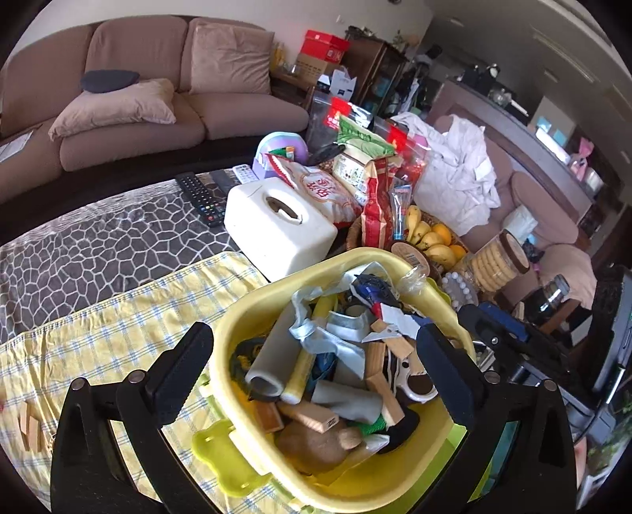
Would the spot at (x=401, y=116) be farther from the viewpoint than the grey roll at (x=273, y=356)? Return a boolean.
True

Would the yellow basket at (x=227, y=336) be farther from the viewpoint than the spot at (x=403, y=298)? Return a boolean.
False

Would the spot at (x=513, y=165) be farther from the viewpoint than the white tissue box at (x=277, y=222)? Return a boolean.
True

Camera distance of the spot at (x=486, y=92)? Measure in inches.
Approx. 45.0 in

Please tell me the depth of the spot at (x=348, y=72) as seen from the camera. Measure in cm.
Approx. 177.2 cm

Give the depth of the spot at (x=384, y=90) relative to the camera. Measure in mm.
Approx. 2085 mm

